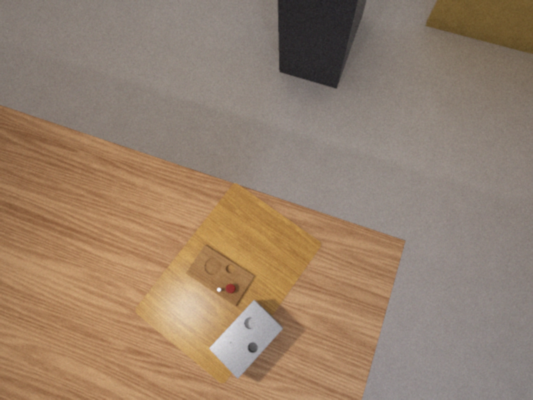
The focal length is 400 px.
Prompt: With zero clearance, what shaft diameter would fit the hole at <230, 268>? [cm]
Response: roughly 2cm

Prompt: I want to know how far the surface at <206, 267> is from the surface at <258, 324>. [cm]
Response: roughly 20cm

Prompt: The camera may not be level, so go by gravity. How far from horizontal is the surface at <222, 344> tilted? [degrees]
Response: roughly 0°

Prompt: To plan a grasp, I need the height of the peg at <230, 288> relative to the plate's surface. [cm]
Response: roughly 2cm

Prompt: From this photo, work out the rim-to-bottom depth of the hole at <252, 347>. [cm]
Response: roughly 4cm

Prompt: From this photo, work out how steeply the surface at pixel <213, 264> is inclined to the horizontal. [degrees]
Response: roughly 1°

